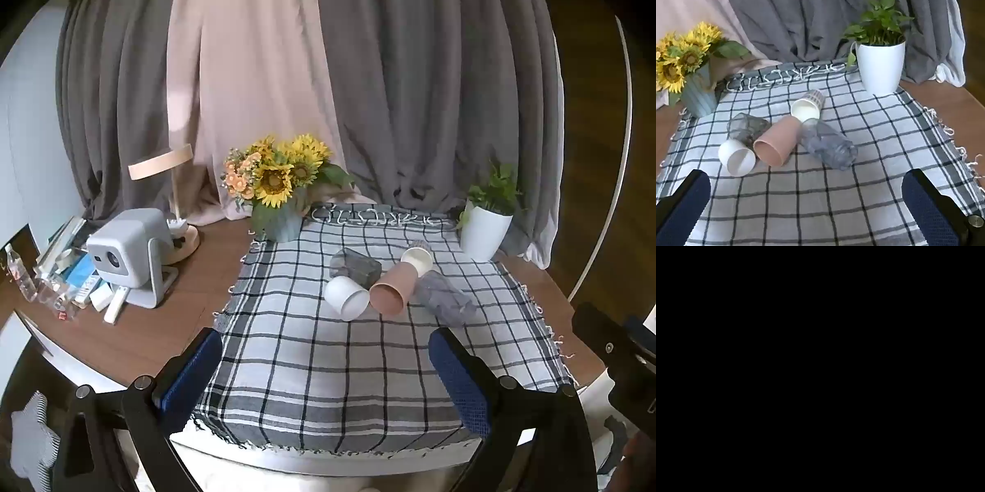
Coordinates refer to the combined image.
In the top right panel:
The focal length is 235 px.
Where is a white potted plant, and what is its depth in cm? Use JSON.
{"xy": [879, 67], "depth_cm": 58.7}
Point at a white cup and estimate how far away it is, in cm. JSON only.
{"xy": [736, 157], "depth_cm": 45.4}
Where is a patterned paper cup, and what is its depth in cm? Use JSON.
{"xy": [807, 104], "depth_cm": 55.6}
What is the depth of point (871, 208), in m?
0.366
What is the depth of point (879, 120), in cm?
55.4
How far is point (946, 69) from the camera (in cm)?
63.9
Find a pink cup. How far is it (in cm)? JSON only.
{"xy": [774, 140], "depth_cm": 46.1}
